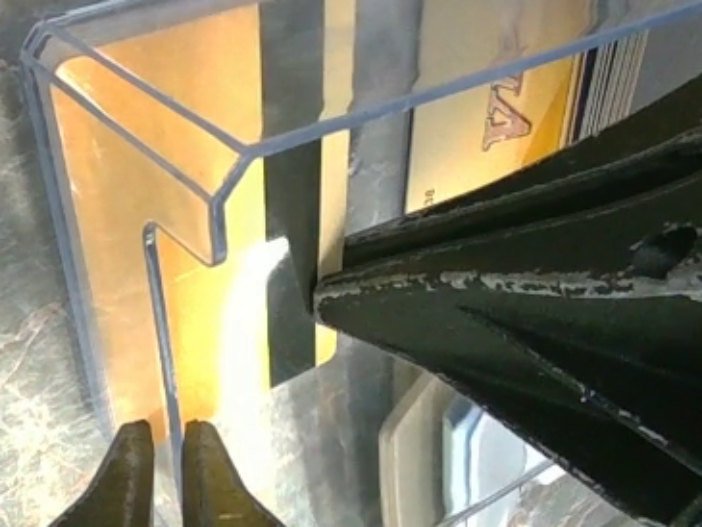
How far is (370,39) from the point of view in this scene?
6.79 inches

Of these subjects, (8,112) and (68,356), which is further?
(68,356)

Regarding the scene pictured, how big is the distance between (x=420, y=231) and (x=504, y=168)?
60 millimetres

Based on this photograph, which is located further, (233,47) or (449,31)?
(449,31)

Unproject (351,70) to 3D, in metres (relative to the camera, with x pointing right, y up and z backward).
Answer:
(-0.001, 0.038, -0.170)

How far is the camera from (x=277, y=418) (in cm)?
20.3

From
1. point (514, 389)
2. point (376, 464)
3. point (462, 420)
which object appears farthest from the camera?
point (376, 464)

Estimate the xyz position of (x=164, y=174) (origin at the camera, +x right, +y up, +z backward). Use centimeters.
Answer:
(-3.4, 1.6, -14.8)

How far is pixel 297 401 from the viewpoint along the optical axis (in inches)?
8.05

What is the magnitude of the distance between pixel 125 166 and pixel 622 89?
134 millimetres

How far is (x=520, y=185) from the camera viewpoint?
0.15 m

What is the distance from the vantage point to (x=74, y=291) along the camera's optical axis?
158 millimetres

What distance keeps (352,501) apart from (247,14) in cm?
14.6

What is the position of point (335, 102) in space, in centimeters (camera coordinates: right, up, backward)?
(-0.4, 3.1, -17.0)

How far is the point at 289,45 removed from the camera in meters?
0.16

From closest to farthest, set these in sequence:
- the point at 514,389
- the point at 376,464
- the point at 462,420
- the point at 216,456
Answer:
the point at 216,456, the point at 514,389, the point at 462,420, the point at 376,464

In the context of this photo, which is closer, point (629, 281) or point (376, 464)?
point (629, 281)

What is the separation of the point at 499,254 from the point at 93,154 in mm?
71

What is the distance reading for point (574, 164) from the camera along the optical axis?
0.486 ft

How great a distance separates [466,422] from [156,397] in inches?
3.23

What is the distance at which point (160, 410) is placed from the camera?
183 millimetres

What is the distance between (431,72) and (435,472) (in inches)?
4.12

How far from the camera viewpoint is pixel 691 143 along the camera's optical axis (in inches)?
5.23
